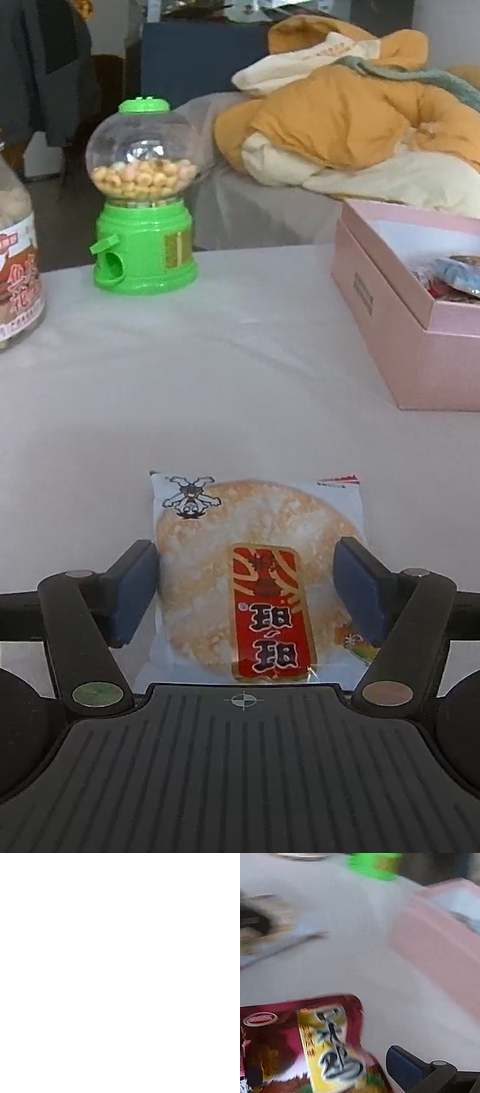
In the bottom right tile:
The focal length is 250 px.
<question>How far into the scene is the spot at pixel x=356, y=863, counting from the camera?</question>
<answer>It's 0.417 m away.</answer>
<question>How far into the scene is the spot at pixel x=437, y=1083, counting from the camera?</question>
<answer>It's 0.077 m away.</answer>
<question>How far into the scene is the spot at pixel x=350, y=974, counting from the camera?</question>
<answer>It's 0.220 m away.</answer>
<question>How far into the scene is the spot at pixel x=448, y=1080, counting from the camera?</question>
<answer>It's 0.079 m away.</answer>
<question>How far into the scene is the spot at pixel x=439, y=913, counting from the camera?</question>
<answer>It's 0.224 m away.</answer>
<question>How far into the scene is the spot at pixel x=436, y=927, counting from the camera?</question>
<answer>It's 0.229 m away.</answer>
